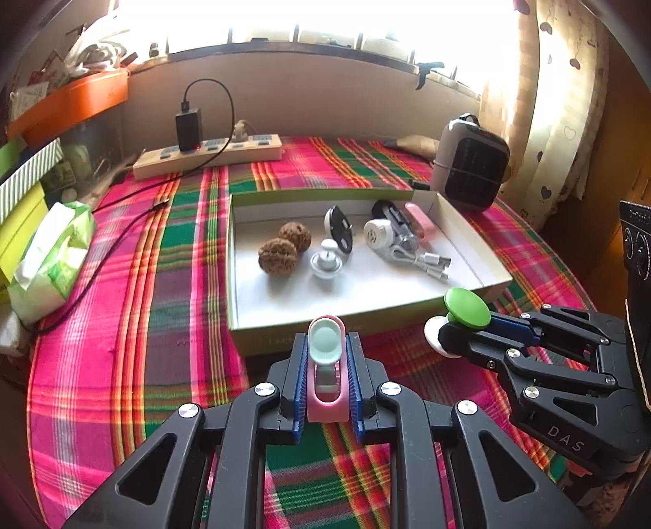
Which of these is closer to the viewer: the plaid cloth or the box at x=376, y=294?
plaid cloth
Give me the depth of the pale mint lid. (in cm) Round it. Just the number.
11
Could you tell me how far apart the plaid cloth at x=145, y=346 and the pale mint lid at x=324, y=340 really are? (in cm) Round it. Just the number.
13
